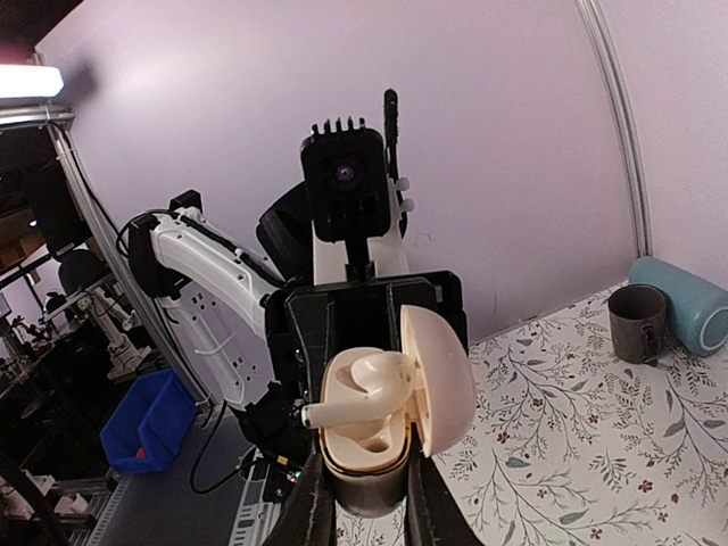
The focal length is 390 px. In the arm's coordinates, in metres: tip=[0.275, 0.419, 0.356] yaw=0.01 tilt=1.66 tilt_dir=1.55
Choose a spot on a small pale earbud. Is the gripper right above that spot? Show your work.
Small pale earbud: pixel (382, 374)
Going straight down, the gripper lands at: (370, 469)
Error right in the picture ≈ 0.012 m
Error up in the picture ≈ 0.009 m
Picture right, in the arm's axes = (cos(yaw), sin(yaw)) = (cos(0.01), sin(0.01)) = (1.000, 0.010)
Picture up, in the arm's axes = (-sin(yaw), cos(yaw)) = (-0.010, 1.000)
Move = error right × picture right + error up × picture up = 0.012 × (1.000, 0.010) + 0.009 × (-0.010, 1.000) = (0.012, 0.009) m
New position = tip + move = (0.275, 0.419) + (0.012, 0.009) = (0.287, 0.428) m
Length of the move = √(0.012² + 0.009²) = 0.015 m
Lined up (within 0.02 m)? 0.015 < 0.02, so yes
